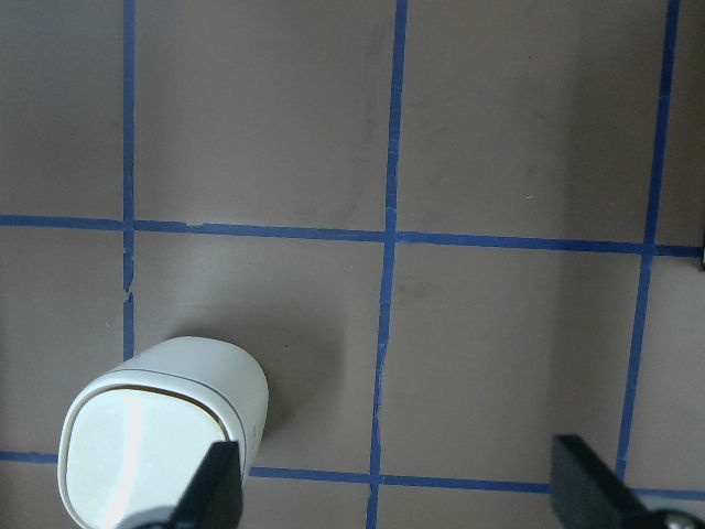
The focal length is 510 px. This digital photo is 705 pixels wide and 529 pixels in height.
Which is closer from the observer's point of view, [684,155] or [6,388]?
[684,155]

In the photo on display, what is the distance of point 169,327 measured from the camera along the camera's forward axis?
48.6 cm

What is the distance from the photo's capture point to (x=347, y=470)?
1.639ft

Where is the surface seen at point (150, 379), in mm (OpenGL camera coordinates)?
(-147, -83, -358)

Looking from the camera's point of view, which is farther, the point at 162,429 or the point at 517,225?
the point at 517,225

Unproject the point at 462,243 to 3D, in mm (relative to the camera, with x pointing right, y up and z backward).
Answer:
(95, 17, -468)

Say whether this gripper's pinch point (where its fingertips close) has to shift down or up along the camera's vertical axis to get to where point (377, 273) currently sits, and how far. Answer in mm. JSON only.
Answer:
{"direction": "up", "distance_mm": 48}

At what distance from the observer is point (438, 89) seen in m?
0.451

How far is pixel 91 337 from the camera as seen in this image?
1.605ft

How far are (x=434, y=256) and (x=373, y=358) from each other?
0.113 metres

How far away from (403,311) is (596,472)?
0.356m

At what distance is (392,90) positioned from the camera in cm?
45.2

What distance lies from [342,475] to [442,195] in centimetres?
28.8

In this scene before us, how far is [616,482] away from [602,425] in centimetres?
42.1

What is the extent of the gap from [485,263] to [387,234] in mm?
95

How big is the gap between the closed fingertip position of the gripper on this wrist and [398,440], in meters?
0.355

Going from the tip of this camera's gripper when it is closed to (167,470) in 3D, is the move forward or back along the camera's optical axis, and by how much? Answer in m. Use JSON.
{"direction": "forward", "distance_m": 0.200}

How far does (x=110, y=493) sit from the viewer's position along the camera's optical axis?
363mm

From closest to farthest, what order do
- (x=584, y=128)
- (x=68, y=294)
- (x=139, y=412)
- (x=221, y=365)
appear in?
(x=139, y=412) → (x=221, y=365) → (x=584, y=128) → (x=68, y=294)

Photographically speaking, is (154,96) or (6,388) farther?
(6,388)

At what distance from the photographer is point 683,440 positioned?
486mm

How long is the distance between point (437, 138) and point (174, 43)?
0.814ft

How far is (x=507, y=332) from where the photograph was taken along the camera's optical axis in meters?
0.478

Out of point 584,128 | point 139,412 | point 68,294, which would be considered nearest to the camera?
point 139,412

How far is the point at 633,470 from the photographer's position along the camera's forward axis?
1.613 ft

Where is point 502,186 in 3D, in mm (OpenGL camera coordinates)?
(130, 67, -460)

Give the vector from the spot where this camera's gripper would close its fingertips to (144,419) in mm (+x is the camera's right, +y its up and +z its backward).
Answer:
(-161, -51, -197)
